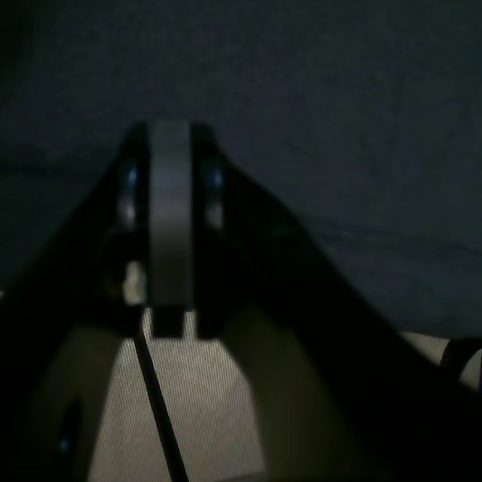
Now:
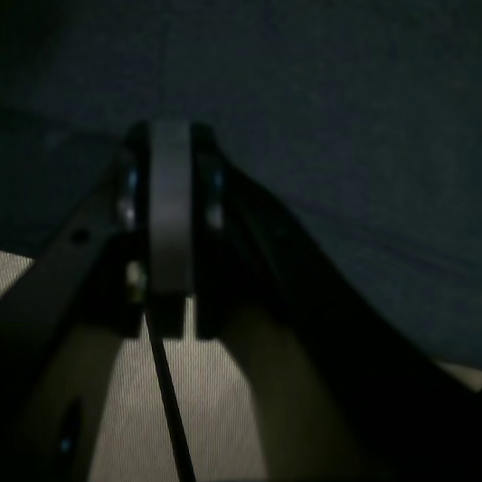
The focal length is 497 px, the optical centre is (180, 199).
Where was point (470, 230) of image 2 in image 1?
[371, 195]
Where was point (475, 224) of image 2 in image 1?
[375, 189]
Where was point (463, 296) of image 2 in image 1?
[378, 261]
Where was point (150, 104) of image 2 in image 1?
[12, 113]
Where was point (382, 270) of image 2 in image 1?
hidden
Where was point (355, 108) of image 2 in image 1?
[225, 91]
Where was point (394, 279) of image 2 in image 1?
hidden
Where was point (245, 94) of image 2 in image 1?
[108, 91]
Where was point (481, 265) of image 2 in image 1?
[390, 229]
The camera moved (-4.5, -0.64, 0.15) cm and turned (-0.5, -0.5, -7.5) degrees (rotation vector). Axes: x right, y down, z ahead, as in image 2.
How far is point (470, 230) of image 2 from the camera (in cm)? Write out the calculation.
Same point in image 1: (371, 195)
Lens distortion: small
Without the rotation = (371, 195) rotated by (0.5, 0.5, 7.5) degrees = (375, 216)
Disparity in x = 375 - 470 = -95 px
Pixels from centre = 375 - 180 = 195 px
Depth = (focal length * move right - pixels from centre * move ahead) / disparity = (497 * (-4.5) - 195 * 0.15) / (-95) = (-2236.5 - 29.25) / (-95) = -2265.75 / (-95) = 23.9 cm
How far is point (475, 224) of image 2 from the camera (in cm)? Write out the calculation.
Same point in image 1: (375, 189)
Lens distortion: small
Without the rotation = (375, 189) rotated by (0.5, 0.5, 7.5) degrees = (380, 211)
Disparity in x = 380 - 475 = -95 px
Pixels from centre = 380 - 180 = 200 px
Depth = (focal length * move right - pixels from centre * move ahead) / disparity = (497 * (-4.5) - 200 * 0.15) / (-95) = (-2236.5 - 30) / (-95) = -2266.5 / (-95) = 23.9 cm
